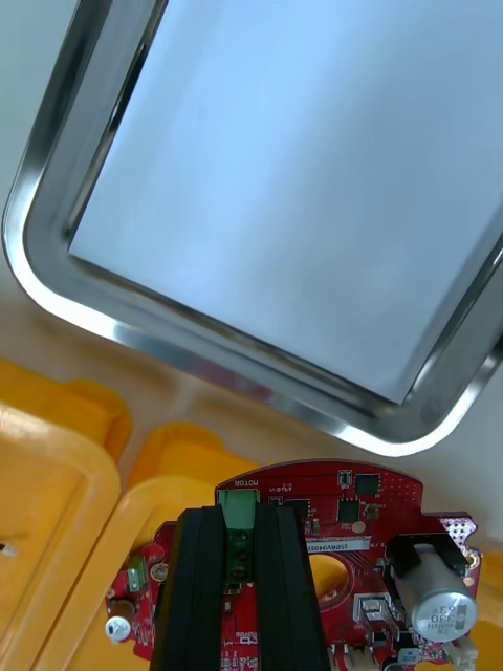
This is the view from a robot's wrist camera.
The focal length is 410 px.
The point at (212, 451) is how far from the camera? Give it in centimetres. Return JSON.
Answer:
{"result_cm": 23.7}
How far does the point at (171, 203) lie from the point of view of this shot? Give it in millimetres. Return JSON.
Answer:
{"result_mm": 214}
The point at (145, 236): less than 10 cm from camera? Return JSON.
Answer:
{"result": false}
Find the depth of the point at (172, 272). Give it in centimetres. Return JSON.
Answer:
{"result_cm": 22.3}
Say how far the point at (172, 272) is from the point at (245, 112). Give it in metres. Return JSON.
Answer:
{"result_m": 0.089}
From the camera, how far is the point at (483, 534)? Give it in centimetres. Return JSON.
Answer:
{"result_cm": 28.8}
